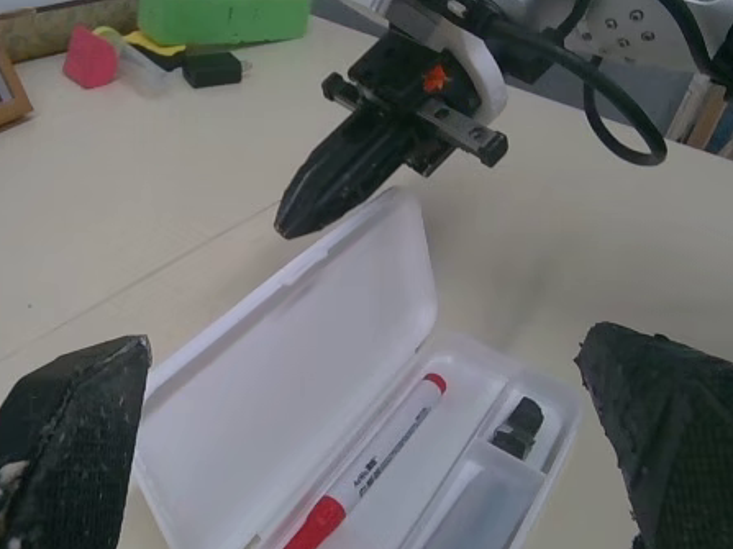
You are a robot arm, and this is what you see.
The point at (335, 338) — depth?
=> Approx. 295 mm
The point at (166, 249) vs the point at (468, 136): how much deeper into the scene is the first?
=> Approx. 133 mm
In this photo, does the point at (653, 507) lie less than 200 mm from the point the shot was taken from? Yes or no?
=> Yes
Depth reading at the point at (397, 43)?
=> Approx. 291 mm
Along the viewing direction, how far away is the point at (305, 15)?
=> Approx. 745 mm
